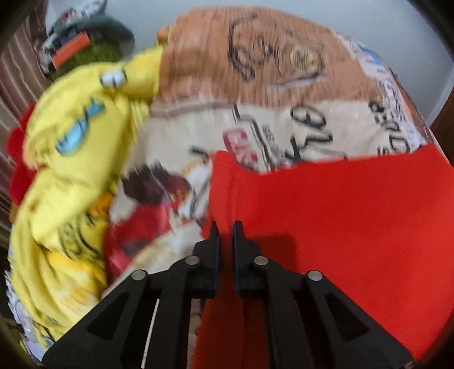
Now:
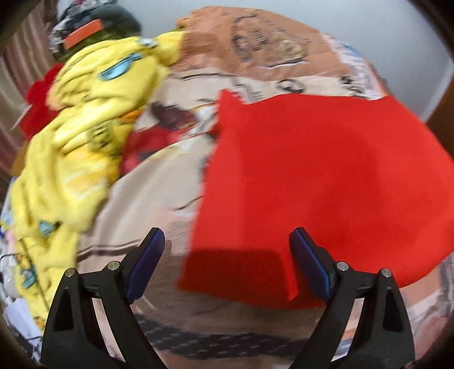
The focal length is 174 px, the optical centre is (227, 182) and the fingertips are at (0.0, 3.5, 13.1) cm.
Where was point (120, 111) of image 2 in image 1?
[84, 204]
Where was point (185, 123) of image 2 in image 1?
[174, 194]
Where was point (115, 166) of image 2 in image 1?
[101, 272]
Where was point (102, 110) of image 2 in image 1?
[65, 202]
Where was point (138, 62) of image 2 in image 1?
[97, 122]
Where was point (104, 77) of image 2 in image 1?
[62, 148]
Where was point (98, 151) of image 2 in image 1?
[76, 259]
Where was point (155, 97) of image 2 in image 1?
[131, 160]
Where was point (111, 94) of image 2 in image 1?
[72, 177]
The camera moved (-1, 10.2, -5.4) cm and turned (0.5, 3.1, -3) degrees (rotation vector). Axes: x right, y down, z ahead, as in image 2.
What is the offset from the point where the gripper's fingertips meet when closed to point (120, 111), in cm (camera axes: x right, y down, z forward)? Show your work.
Same point in image 1: (84, 204)
Lens distortion: too large to triangulate
Estimated depth ~ 17.3 cm
Right of the camera ~ -13.3 cm
Down from the camera ~ -8.9 cm
From the fingertips = (right, down, depth) - fingertips = (-13.3, -8.9, 17.3) - (0.0, 3.5, 13.1) = (-13.3, -12.4, 4.2) cm
If I closed now, would that point be between the fingertips? no
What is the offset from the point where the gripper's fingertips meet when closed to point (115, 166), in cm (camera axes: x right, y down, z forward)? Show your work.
Same point in image 1: (101, 272)
Lens distortion: too large to triangulate
Estimated depth ~ 17.2 cm
Right of the camera ~ -12.9 cm
Down from the camera ~ -1.9 cm
From the fingertips = (right, down, depth) - fingertips = (-12.9, -1.9, 17.2) - (0.0, 3.5, 13.1) = (-12.9, -5.4, 4.1) cm
If I closed now, would that point be between the fingertips? no
